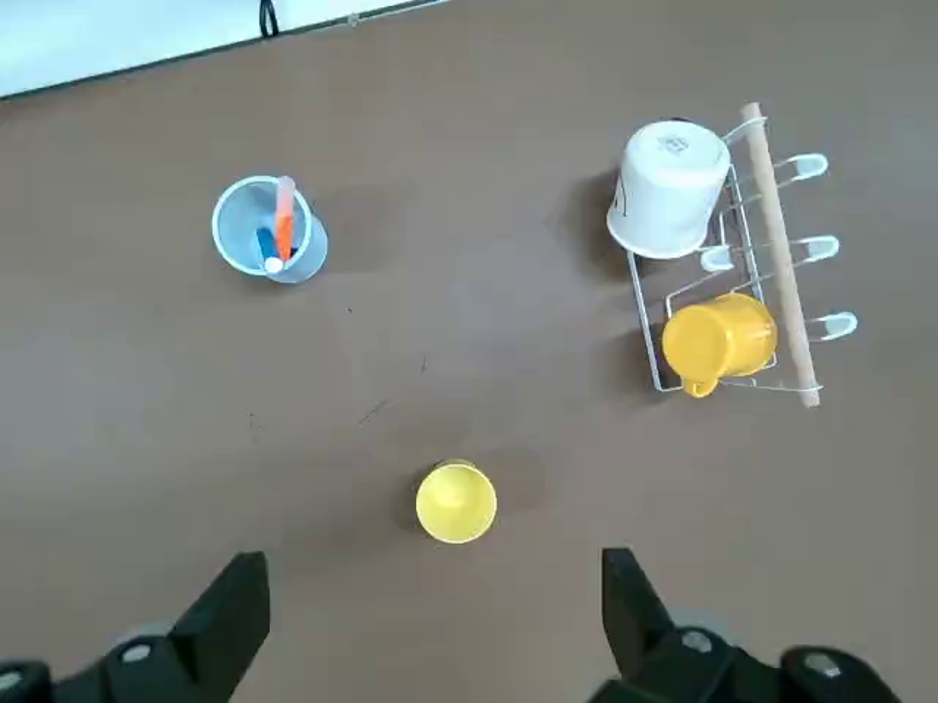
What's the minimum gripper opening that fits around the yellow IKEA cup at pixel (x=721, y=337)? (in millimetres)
roughly 95 millimetres

